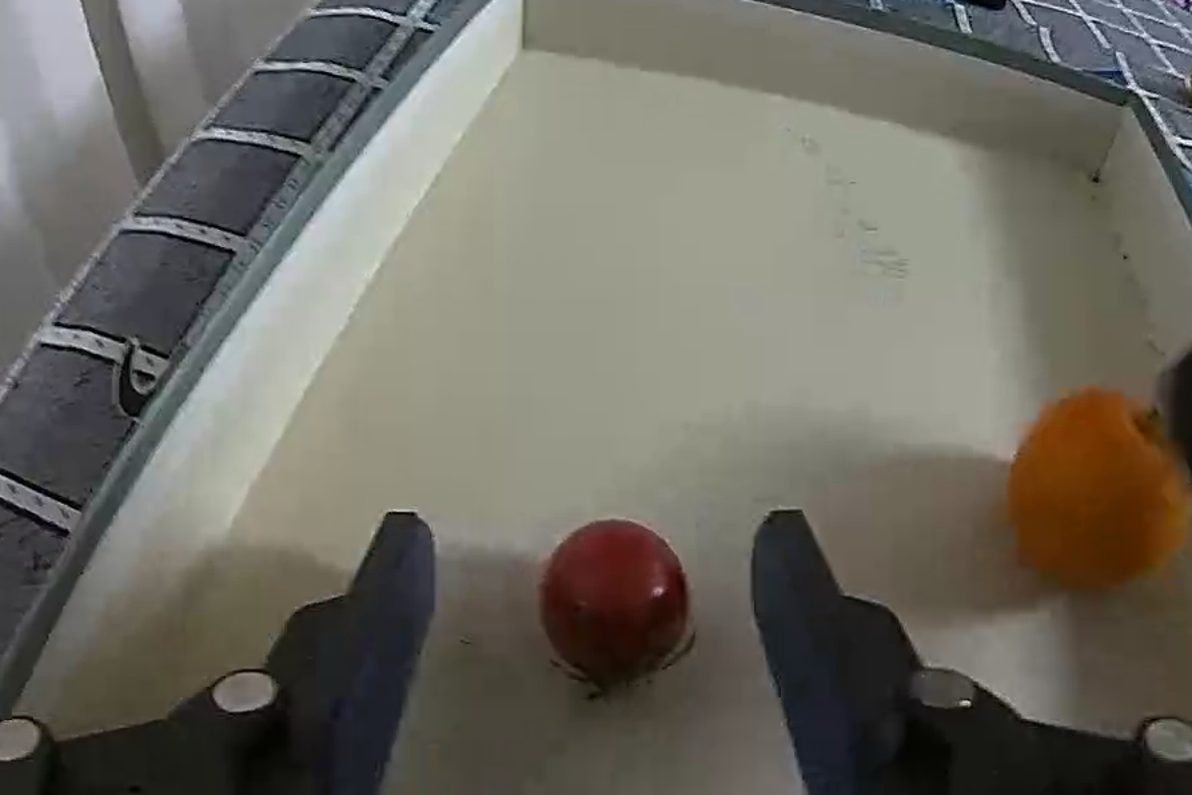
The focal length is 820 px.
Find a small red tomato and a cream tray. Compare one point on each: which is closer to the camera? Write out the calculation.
Small red tomato: at (614, 599), depth ~ 11.5 cm
Cream tray: at (825, 84), depth ~ 24.3 cm
Comparison: 11.5 < 24.3
Answer: small red tomato
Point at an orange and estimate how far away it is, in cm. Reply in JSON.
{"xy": [1099, 508], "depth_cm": 11.7}
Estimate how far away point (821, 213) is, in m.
0.208
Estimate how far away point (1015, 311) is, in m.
0.188
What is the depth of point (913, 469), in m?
0.155
